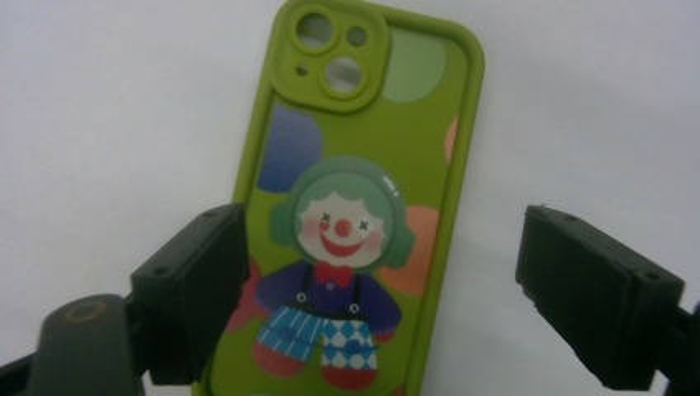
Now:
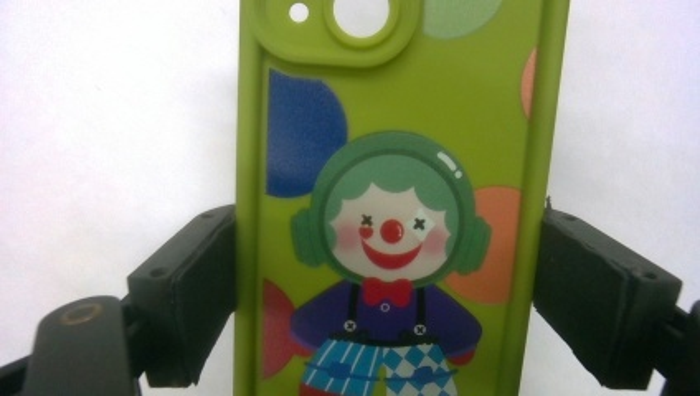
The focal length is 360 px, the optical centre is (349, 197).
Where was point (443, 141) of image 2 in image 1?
moved
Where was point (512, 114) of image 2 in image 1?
moved
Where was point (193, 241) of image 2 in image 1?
on the gripper
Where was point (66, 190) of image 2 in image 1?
out of view
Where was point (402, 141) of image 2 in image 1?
moved
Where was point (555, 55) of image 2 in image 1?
moved
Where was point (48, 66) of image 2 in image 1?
out of view
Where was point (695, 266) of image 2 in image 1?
[604, 197]
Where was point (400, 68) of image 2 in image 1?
moved
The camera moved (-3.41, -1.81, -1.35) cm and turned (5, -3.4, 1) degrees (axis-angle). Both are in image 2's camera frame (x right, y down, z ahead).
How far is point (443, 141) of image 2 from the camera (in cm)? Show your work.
Match in image 1: it moved, so can't triangulate
Estimated depth ≈ 7.3 cm
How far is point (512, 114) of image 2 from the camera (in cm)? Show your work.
Match in image 1: it moved, so can't triangulate
Estimated depth ≈ 7.3 cm
